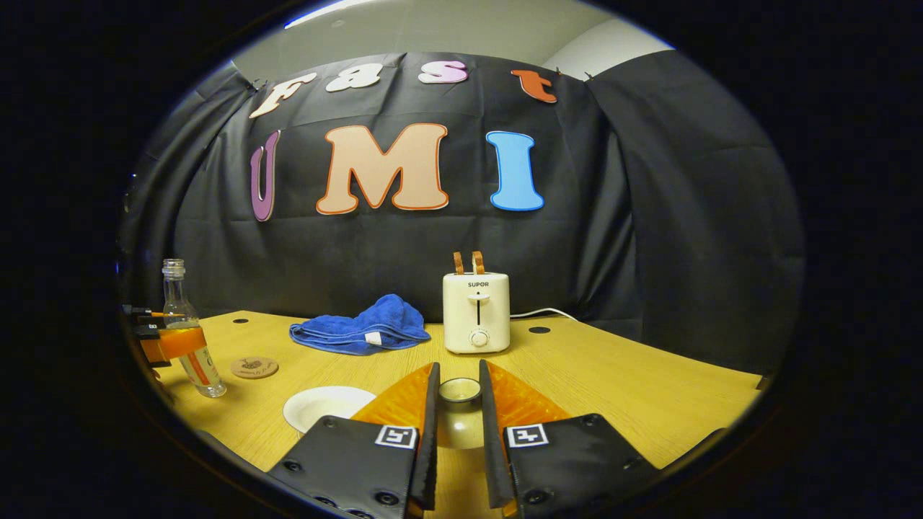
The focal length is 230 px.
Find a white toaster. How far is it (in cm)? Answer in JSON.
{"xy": [476, 293], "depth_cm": 44.1}
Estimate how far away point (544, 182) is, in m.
0.689
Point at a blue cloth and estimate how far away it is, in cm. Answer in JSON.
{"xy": [332, 332], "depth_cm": 46.6}
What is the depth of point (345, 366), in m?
0.344
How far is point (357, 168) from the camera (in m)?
0.573
